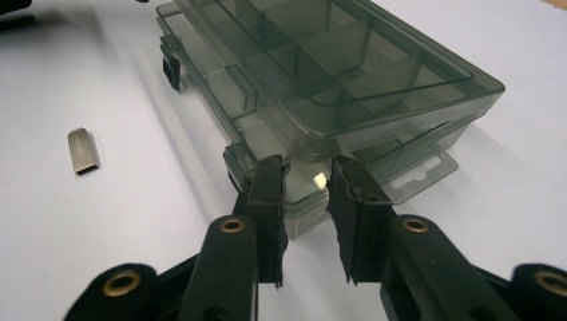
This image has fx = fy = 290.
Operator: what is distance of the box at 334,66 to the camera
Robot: Somewhere near 21.3 cm.
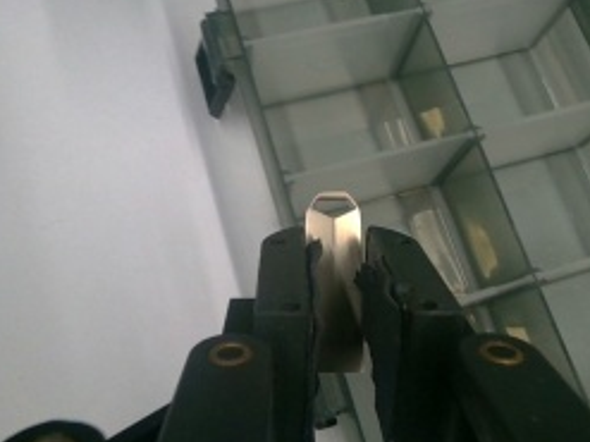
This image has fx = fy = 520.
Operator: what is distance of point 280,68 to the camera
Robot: Somewhere near 18.2 cm.
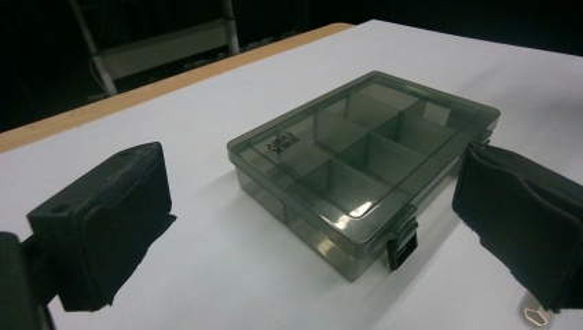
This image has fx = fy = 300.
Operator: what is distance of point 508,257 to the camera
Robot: Somewhere near 6.7 cm.
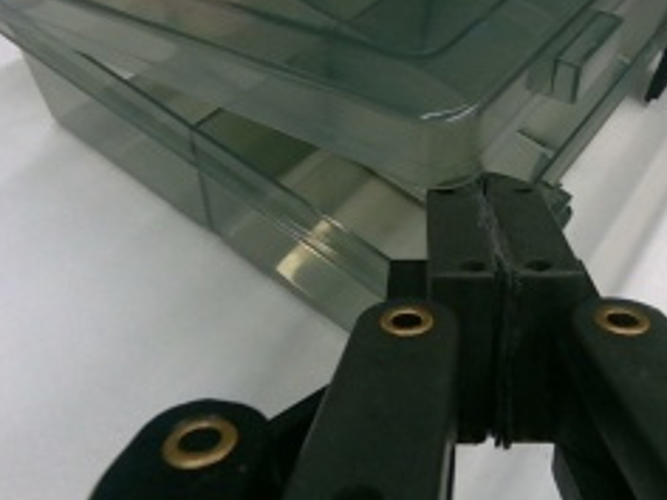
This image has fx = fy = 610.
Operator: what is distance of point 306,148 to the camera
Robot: Somewhere near 17.9 cm.
